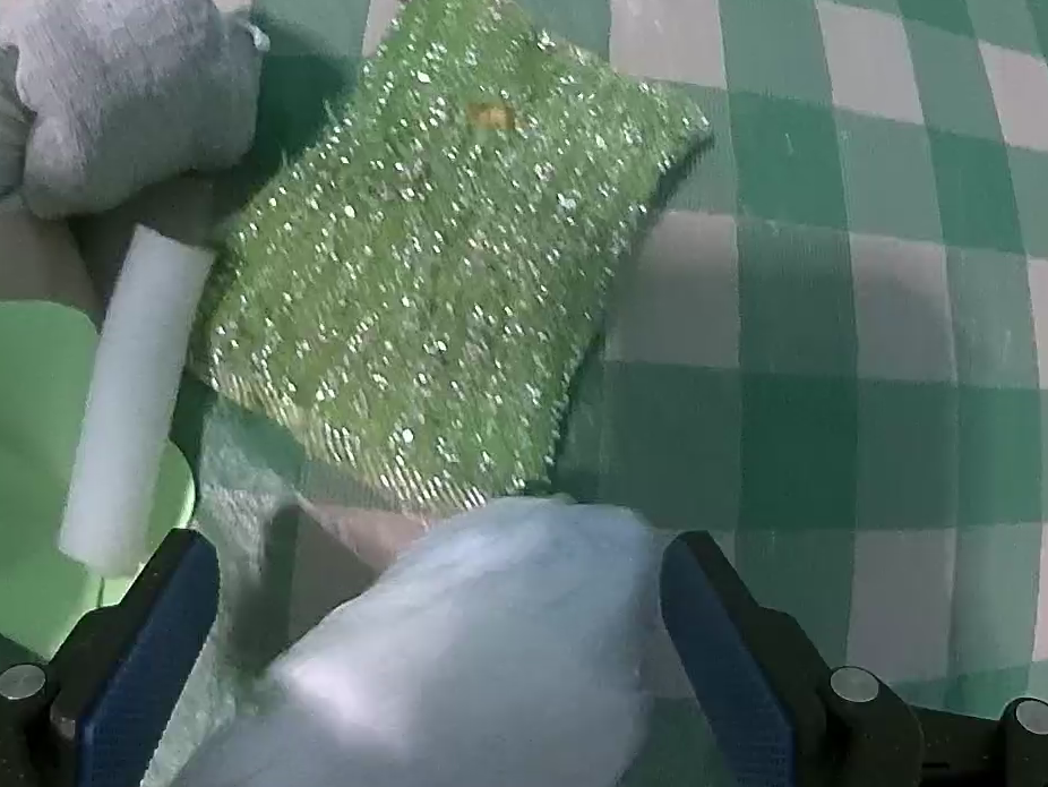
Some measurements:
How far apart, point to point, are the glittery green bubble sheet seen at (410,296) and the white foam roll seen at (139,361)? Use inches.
2.2 inches
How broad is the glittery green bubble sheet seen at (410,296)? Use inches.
2.8 inches
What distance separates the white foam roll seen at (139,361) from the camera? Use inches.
5.0 inches
